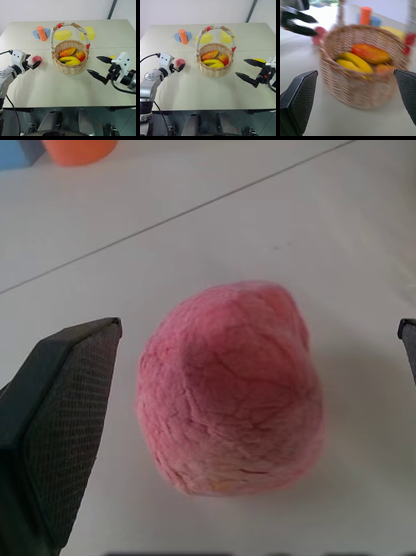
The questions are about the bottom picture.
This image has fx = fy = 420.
Any idea how wide the peach at pixel <229, 392> is (centimeters)? Leave out the unit.
Answer: 5.4
what depth is the peach at pixel <229, 392> at
I need it in centimeters. Leave out the unit.
Answer: 11.1
